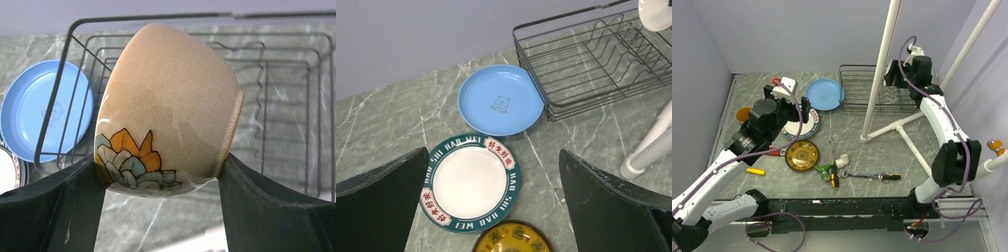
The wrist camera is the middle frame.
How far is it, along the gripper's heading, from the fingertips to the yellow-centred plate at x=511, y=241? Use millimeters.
17 mm
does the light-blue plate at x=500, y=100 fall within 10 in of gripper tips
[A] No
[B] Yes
[A] No
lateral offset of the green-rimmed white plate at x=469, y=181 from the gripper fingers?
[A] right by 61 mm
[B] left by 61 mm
[B] left by 61 mm
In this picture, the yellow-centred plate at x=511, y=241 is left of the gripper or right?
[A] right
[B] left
[A] right
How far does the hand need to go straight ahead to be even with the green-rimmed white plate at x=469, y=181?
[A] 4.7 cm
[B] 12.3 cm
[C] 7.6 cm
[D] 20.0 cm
[B] 12.3 cm
